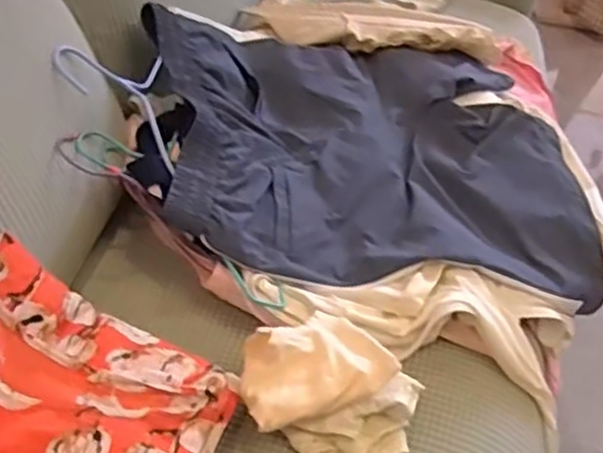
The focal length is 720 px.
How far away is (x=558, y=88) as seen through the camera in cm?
253.9

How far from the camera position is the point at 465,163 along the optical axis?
0.889m

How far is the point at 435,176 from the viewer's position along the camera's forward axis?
0.856 m

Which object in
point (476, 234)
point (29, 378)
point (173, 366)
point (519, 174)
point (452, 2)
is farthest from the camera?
point (452, 2)

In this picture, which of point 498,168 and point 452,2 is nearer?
point 498,168

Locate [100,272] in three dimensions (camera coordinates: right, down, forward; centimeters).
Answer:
(-21.8, 5.0, 78.7)

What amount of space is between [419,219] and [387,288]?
0.101m

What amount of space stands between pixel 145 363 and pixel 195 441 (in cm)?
8.9

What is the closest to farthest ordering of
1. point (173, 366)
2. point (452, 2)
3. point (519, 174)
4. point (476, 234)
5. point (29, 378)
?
point (29, 378)
point (173, 366)
point (476, 234)
point (519, 174)
point (452, 2)

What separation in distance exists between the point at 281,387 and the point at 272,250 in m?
0.181

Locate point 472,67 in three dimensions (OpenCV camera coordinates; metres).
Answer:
(0.237, -0.220, 1.010)

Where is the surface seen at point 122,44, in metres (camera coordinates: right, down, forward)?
(-0.236, -0.240, 0.961)

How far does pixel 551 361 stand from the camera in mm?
829

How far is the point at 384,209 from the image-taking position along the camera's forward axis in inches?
32.77

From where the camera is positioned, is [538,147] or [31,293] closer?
[31,293]

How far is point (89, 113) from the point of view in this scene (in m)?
0.773

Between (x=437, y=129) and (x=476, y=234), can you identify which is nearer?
(x=476, y=234)

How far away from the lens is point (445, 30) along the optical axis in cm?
106.4

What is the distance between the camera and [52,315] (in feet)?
1.991

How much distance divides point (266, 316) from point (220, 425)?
130 mm

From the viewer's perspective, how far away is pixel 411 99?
96.9cm

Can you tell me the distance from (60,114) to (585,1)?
82.54 inches

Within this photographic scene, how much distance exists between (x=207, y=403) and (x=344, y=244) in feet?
0.890
